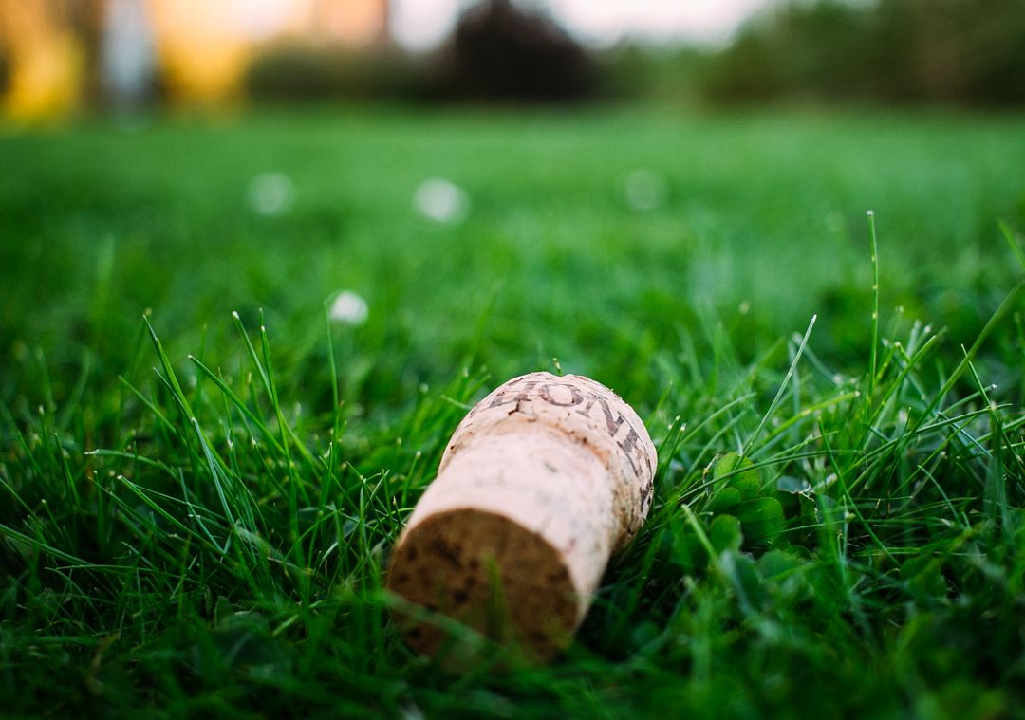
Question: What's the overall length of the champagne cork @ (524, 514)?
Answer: Around 4.4cm long.

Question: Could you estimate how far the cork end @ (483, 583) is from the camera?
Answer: Maybe 13.5cm.

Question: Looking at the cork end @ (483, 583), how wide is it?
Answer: Approximately 2.7cm.

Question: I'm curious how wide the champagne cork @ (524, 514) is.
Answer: Best guess: 2.7cm.

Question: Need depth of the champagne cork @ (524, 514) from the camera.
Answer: It's 13.3cm away.

